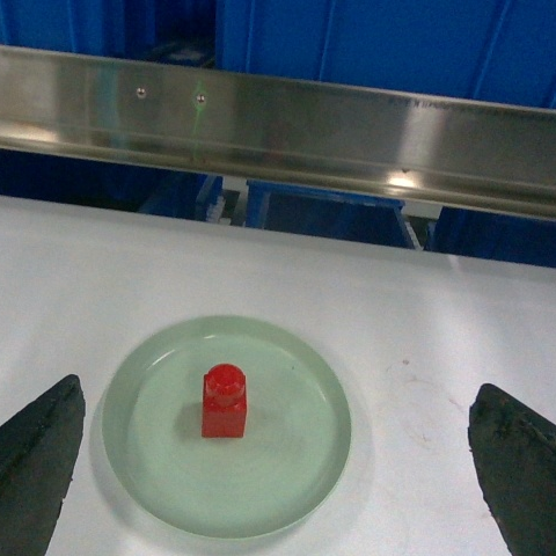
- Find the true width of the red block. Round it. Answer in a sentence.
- A gripper closing on the red block needs an opening of about 0.03 m.
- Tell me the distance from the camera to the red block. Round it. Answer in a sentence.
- From the lens, the red block is about 0.31 m away.
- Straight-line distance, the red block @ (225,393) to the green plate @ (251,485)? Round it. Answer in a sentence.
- The straight-line distance between the red block @ (225,393) and the green plate @ (251,485) is 0.07 m.
